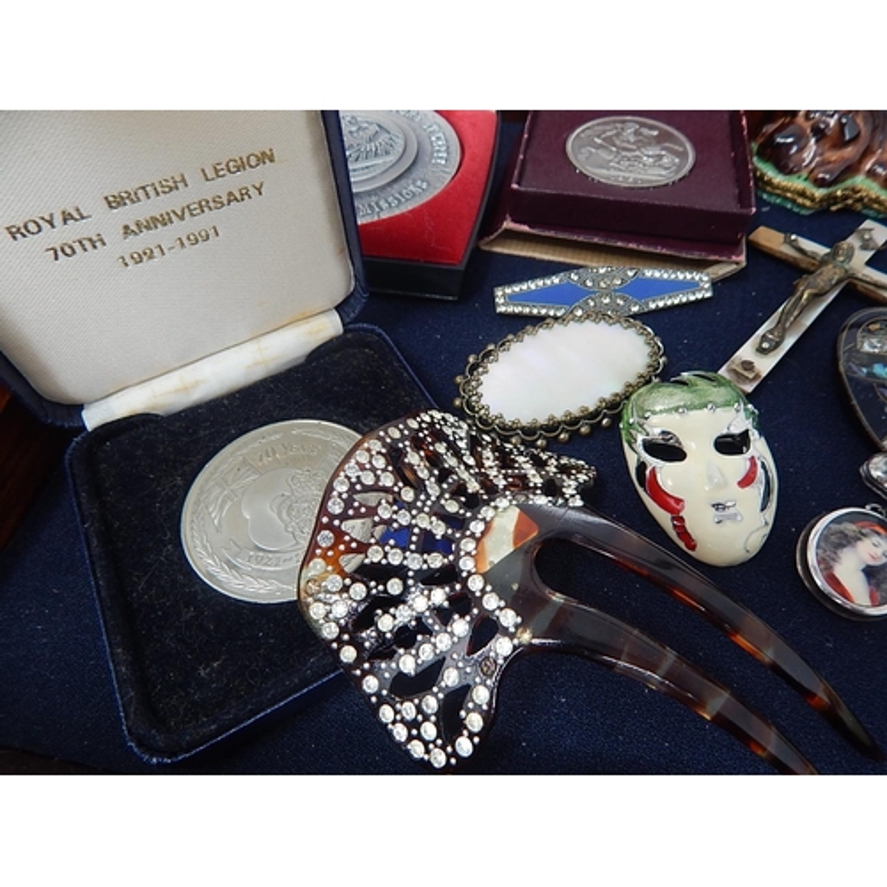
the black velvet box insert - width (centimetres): 6
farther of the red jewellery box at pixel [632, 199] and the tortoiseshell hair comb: red jewellery box
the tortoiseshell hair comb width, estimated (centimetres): 6
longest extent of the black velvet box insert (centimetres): 10
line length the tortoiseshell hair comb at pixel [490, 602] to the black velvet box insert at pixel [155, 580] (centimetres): 7
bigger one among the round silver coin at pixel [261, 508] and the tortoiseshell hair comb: tortoiseshell hair comb
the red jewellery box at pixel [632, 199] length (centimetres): 6
